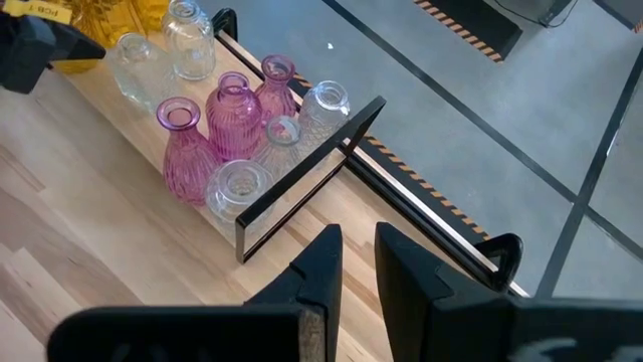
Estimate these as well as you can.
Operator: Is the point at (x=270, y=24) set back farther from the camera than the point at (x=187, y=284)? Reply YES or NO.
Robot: YES
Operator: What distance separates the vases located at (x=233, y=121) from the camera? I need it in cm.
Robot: 34.3
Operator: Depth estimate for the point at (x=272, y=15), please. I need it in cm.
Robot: 181.9
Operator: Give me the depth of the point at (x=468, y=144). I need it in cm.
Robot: 177.1
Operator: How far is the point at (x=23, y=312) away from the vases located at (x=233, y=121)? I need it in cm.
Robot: 30.3
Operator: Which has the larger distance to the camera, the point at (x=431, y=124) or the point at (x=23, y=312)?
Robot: point at (x=431, y=124)
